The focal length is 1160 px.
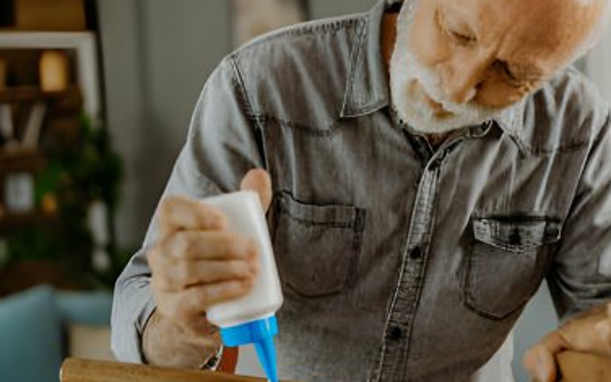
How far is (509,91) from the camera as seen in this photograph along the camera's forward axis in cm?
111

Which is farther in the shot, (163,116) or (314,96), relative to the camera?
(163,116)

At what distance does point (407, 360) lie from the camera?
1329mm

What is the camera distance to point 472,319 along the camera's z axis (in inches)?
52.8

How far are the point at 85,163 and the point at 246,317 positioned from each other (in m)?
6.33

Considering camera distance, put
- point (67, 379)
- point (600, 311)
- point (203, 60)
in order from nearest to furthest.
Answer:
1. point (67, 379)
2. point (600, 311)
3. point (203, 60)

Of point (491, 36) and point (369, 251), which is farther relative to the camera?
point (369, 251)

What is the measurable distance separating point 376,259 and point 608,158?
1.00ft

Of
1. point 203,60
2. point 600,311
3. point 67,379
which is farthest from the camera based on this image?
point 203,60

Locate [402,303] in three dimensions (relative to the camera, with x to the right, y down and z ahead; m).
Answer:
(0.11, 0.13, 1.31)

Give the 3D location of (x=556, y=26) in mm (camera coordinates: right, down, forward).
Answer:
(225, -147, 1021)

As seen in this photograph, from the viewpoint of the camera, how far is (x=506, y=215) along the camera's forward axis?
1.32 m

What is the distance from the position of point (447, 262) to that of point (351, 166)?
0.16m

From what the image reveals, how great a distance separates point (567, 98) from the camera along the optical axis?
134 centimetres

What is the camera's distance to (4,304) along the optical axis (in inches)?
169

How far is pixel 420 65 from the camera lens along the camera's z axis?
115cm

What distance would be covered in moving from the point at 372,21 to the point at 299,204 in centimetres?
23

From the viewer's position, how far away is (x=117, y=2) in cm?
734

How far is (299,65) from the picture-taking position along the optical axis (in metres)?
1.30

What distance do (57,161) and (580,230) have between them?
6.01 m

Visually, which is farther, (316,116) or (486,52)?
(316,116)

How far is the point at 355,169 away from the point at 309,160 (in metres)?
0.05

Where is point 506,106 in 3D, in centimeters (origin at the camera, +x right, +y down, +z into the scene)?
(20, -8, 115)
